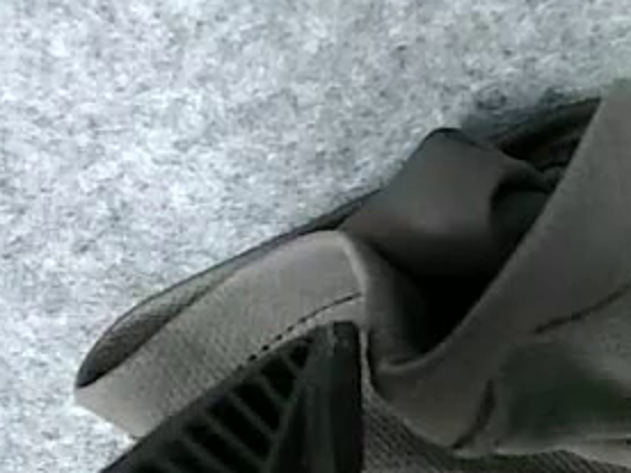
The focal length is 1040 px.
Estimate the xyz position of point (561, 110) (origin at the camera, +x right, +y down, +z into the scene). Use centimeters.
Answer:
(3.6, -1.9, 15.2)

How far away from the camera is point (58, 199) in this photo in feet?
0.585

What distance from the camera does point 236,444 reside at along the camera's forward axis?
0.109m

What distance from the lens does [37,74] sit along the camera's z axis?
16.3cm

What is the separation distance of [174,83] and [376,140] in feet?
0.105

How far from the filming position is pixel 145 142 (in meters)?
0.168

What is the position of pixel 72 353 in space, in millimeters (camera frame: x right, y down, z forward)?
(-45, 22, 201)

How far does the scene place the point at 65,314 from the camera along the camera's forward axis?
0.195 metres

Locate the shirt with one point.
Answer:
(609, 263)

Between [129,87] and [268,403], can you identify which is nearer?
[268,403]

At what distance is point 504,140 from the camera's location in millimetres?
155

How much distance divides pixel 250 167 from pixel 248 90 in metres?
0.014

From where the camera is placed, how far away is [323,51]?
0.501 feet

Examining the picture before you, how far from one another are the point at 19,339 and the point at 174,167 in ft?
0.176

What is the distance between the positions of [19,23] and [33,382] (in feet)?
0.257

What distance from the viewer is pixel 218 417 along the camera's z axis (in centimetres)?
11.4

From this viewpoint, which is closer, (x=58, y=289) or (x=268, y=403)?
(x=268, y=403)
